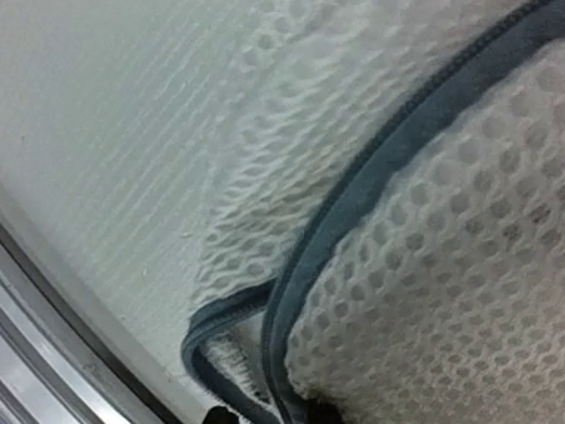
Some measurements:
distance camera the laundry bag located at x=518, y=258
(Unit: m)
Roughly 0.091 m.
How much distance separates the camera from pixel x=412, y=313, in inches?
I'd say 3.7 in.
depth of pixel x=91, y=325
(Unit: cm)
Looks like 15.0 cm.
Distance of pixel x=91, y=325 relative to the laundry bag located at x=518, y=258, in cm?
They're about 12.3 cm apart.
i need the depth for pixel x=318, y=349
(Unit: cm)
It's roughly 9.8 cm from the lens.
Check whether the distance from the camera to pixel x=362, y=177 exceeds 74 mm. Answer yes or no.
yes
